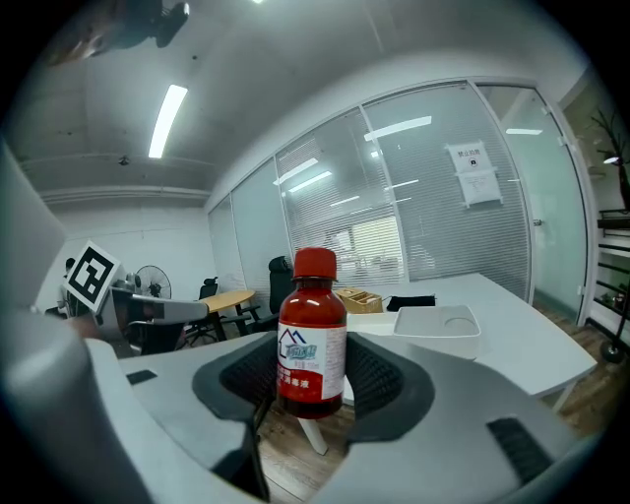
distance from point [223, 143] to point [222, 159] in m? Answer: 0.31 metres
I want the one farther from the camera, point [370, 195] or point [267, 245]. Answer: point [267, 245]
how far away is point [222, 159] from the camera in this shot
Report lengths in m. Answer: 2.06 metres
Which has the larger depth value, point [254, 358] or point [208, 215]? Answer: point [208, 215]
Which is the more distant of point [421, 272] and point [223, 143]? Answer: point [223, 143]
